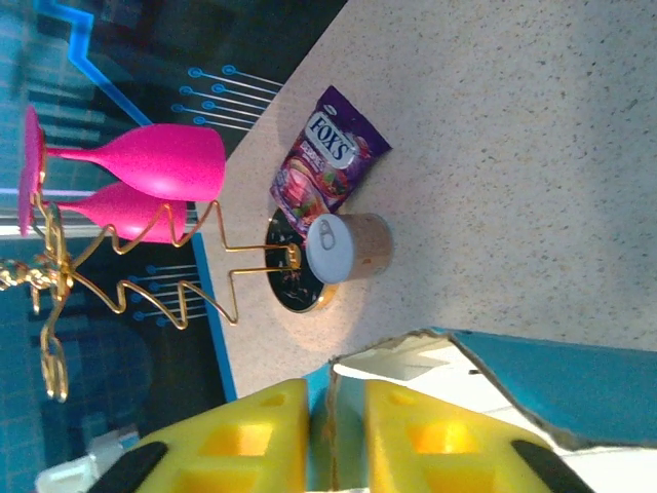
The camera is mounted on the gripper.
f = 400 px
What's the camera depth reading for point x=280, y=154 in centimetres? Number only. 59.8
Looking at this photo, is point x=120, y=341 farther from the camera than point x=470, y=100? Write 1 for yes and 0 for no. 1
I want to know how far point x=95, y=202 is from the camera. In centimetres, please. Number only. 46.6
Checking: how far is point x=499, y=207 from my camera right now in centimetres? Number only. 34.7
I need to know which is nearer the camera, point x=420, y=323 or point x=275, y=72. point x=420, y=323
How much is the distance from point x=499, y=207 to point x=95, y=202 in centimetres? Number only. 43.7
